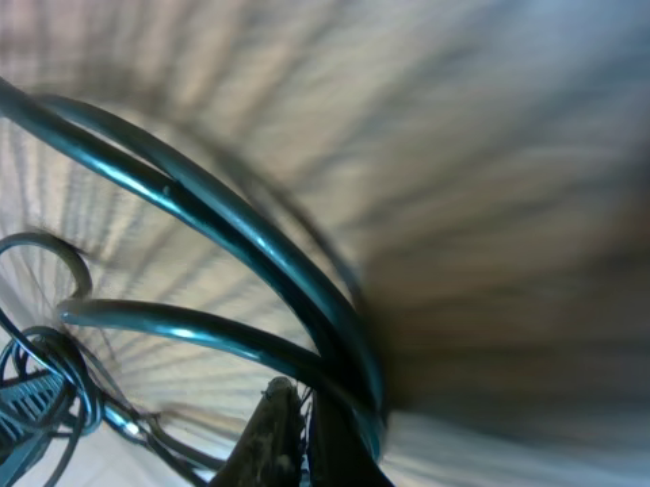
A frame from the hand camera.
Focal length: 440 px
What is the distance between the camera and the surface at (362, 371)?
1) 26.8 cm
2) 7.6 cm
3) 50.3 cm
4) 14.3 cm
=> 2
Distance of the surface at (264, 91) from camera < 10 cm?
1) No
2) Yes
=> 2
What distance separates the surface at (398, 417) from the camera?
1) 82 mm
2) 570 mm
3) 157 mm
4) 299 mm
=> 1
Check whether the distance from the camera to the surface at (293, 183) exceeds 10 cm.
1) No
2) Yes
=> 1
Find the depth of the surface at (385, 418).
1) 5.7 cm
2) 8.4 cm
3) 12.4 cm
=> 2
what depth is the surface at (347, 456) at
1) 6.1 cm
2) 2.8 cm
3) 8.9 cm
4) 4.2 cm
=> 1
